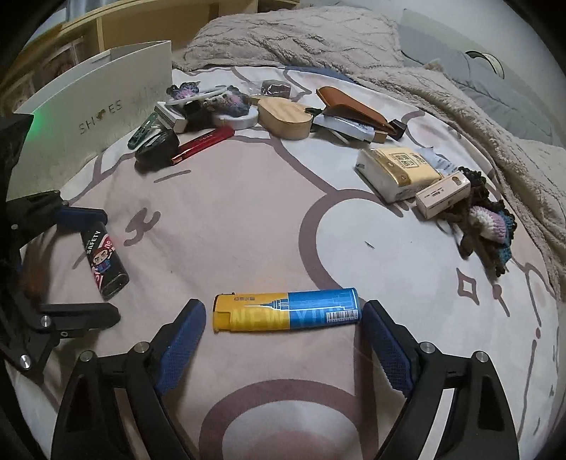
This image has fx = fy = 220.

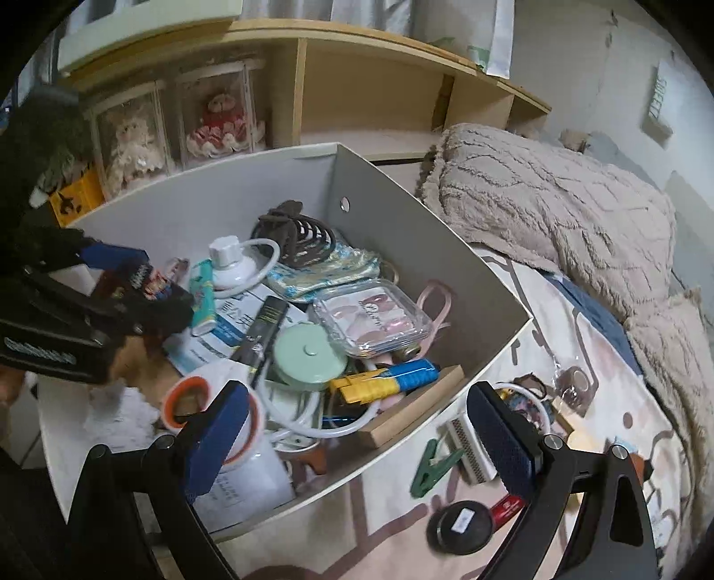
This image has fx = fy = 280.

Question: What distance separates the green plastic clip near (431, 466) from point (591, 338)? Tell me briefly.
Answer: Just about 316 millimetres.

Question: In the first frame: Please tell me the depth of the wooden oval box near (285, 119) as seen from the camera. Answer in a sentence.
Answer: The depth is 207 millimetres.

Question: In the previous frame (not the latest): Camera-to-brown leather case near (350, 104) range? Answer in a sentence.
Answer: I'd say 201 millimetres.

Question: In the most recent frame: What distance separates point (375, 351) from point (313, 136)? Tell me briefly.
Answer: ~654 millimetres

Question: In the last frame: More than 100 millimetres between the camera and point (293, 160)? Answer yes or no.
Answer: Yes

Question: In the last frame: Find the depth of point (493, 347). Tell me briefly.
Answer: About 196 millimetres.

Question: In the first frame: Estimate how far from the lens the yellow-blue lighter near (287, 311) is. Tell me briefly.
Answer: About 107 millimetres from the camera.

